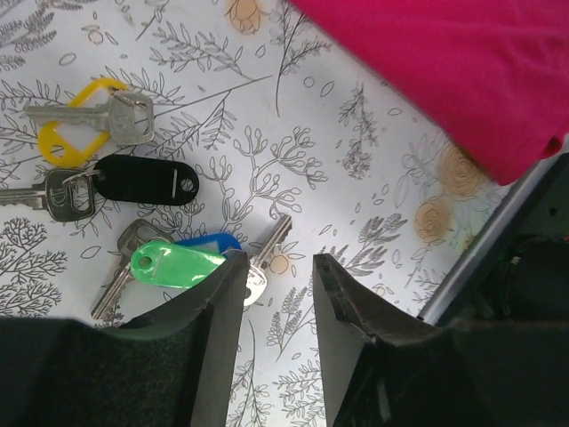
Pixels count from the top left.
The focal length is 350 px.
The red cloth located at (x=481, y=64) is the target; the vertical direction the black key located at (x=139, y=180) needs to travel in the image is up.
If the small key located at (x=113, y=116) were picked up and set down at the red cloth located at (x=481, y=64), it would have traveled across the image to the right.
Which way the red cloth located at (x=481, y=64) moves to reach the black key located at (x=139, y=180), left or right in the image: left.
